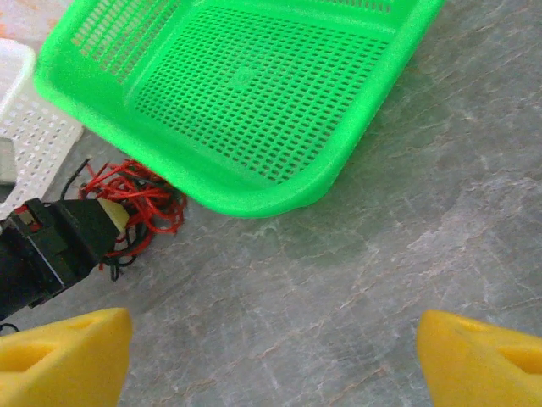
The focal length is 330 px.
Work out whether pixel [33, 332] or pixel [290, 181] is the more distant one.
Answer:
pixel [290, 181]
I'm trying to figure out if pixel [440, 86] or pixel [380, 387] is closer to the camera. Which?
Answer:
pixel [380, 387]
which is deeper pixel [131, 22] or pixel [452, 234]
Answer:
pixel [131, 22]
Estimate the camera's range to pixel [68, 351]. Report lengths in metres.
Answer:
0.067 m
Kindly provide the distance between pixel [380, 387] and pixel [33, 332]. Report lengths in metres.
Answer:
0.217 m
